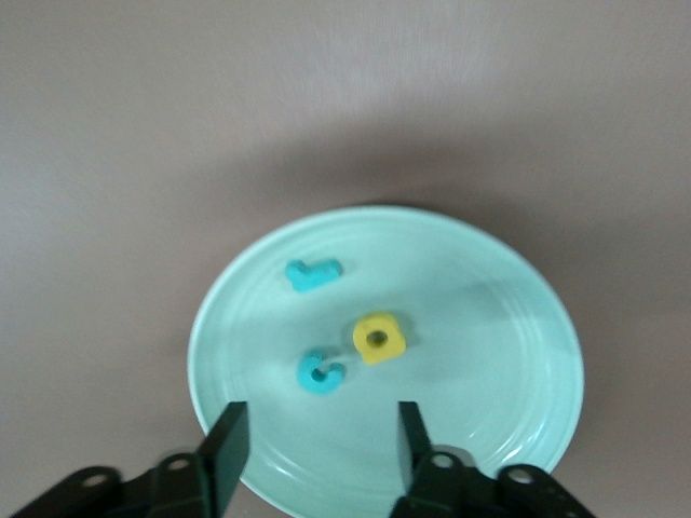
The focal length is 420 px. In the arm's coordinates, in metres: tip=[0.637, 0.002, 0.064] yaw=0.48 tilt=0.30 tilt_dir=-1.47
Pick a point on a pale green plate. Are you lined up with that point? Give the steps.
Pale green plate: at (518, 313)
Going straight down, the gripper lands at: (342, 336)
Offset right in the picture ≈ 0.087 m
Offset up in the picture ≈ 0.021 m
Picture right, in the arm's axes = (cos(yaw), sin(yaw)) = (cos(0.48), sin(0.48)) = (0.887, 0.462)
Picture up, in the arm's axes = (-sin(yaw), cos(yaw)) = (-0.462, 0.887)
Move = offset right × picture right + offset up × picture up = 0.087 × (0.887, 0.462) + 0.021 × (-0.462, 0.887) = (0.067, 0.059) m
Target = tip + move = (0.637, 0.002) + (0.067, 0.059) = (0.704, 0.061) m
Length of the move = √(0.067² + 0.059²) = 0.089 m
Lined up (within 0.02 m)? 0.089 ≥ 0.02, so no
